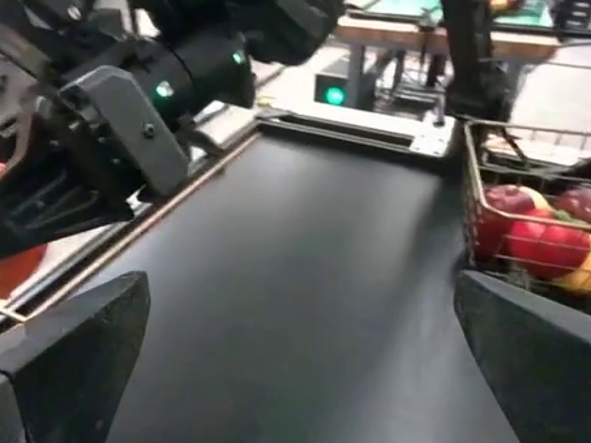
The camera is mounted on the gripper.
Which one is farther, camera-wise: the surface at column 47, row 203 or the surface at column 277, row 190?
the surface at column 277, row 190
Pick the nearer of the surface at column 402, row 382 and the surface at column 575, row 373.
the surface at column 575, row 373
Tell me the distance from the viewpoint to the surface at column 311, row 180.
65.6 cm
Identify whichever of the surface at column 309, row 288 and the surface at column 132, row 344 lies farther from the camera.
the surface at column 309, row 288
